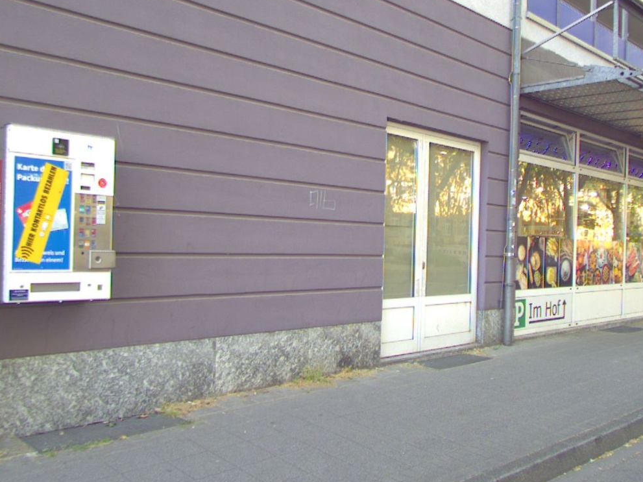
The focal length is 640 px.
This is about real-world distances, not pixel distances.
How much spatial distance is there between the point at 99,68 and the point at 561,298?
749cm

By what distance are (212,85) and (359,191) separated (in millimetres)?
1877

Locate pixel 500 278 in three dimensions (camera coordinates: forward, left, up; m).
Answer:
(8.15, -2.26, -0.45)

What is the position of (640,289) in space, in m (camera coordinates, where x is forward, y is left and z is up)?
(11.71, -5.74, -0.85)

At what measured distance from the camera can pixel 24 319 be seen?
4068mm

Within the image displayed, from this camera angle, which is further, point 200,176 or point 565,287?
point 565,287

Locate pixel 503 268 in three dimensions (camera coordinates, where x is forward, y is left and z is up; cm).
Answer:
(819, -231, -34)

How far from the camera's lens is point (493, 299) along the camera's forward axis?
8.00 meters

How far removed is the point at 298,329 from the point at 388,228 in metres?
1.73

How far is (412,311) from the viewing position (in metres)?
7.10

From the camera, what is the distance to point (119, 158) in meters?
4.52

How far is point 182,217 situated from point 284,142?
3.96 ft

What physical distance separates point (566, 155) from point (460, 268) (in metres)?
3.10

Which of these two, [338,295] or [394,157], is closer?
[338,295]

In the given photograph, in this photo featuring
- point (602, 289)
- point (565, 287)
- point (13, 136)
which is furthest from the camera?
point (602, 289)

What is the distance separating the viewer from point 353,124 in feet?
20.4

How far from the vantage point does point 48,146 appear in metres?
3.92

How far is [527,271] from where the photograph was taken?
29.0 ft

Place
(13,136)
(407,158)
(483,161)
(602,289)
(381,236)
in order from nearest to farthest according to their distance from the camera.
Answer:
(13,136) → (381,236) → (407,158) → (483,161) → (602,289)

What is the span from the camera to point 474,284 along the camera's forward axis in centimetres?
796

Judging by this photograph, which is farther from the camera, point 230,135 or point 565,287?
point 565,287

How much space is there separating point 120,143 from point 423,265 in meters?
3.84

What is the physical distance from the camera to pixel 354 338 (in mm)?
6267
